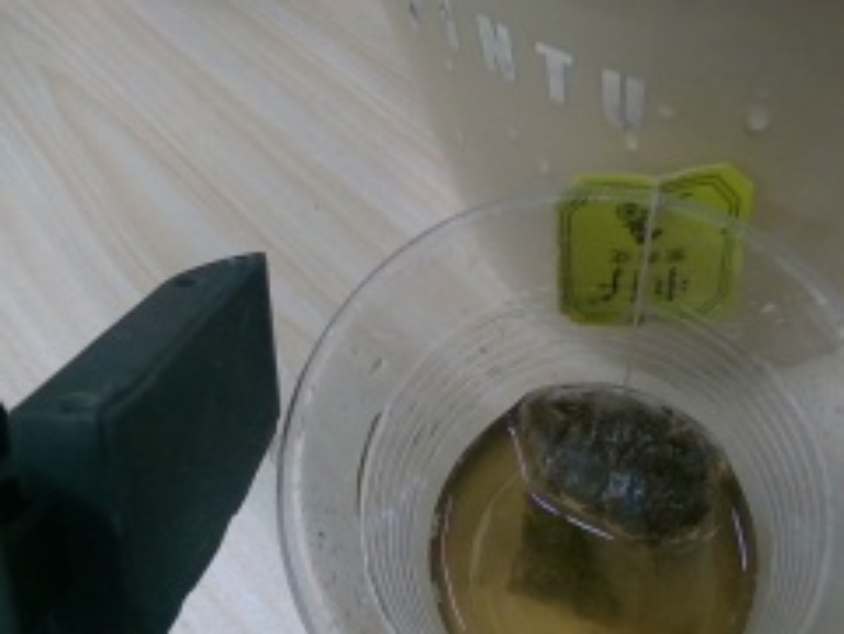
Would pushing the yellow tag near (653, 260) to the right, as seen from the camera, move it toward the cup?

no

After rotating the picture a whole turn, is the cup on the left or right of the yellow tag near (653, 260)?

left

